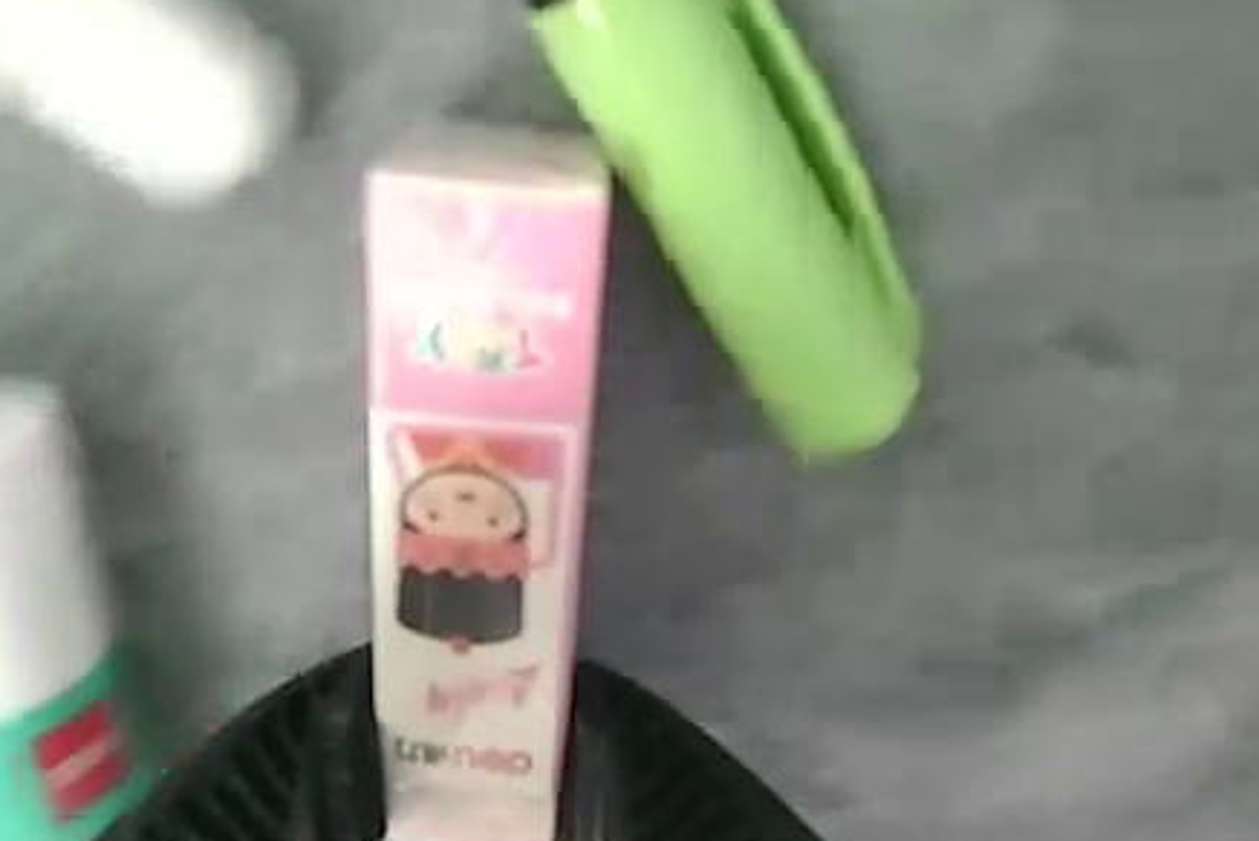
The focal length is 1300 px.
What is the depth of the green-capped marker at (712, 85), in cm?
9.8
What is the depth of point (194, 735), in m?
0.13
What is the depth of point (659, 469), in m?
0.12
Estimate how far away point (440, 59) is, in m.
0.10
